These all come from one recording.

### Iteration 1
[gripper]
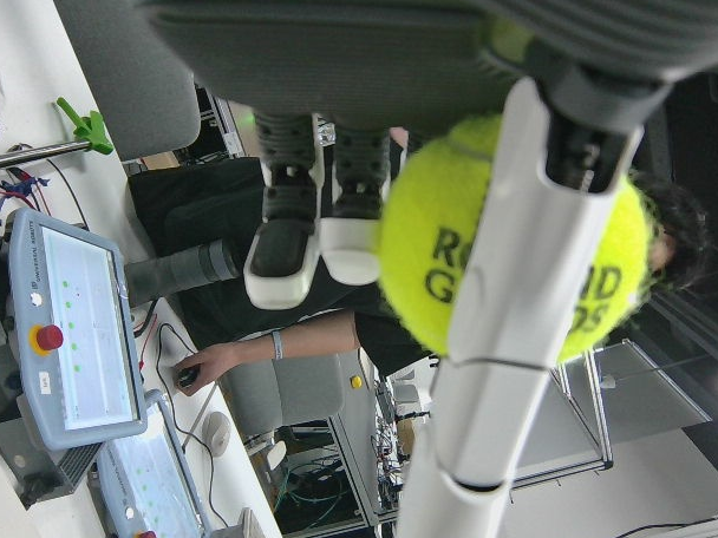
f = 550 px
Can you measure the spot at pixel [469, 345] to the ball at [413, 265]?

36 mm

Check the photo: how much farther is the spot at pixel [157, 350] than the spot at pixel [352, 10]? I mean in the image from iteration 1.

981 mm


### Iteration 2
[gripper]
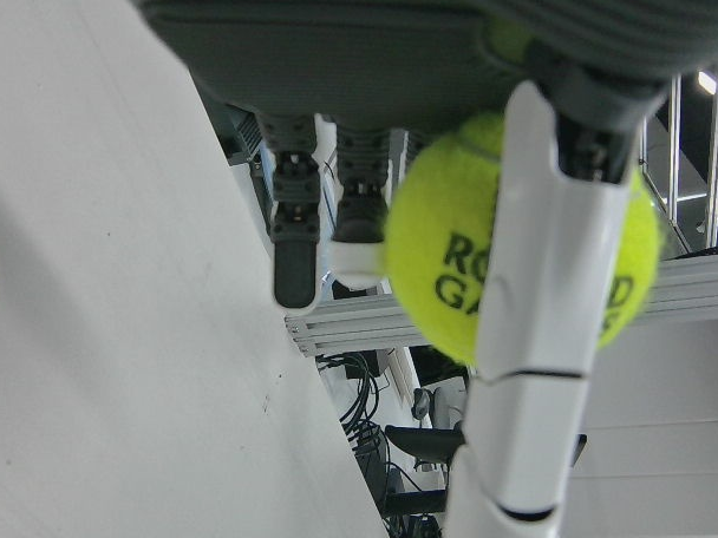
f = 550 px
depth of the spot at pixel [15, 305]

323 mm

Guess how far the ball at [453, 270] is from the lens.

126 mm

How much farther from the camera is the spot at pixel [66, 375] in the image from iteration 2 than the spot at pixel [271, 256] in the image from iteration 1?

158 mm

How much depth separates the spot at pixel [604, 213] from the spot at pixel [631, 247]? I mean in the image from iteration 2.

52 mm

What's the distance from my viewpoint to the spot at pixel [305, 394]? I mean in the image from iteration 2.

692 mm

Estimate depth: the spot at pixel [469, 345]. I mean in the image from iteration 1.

102 mm

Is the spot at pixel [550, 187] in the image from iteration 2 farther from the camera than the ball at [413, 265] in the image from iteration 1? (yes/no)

no

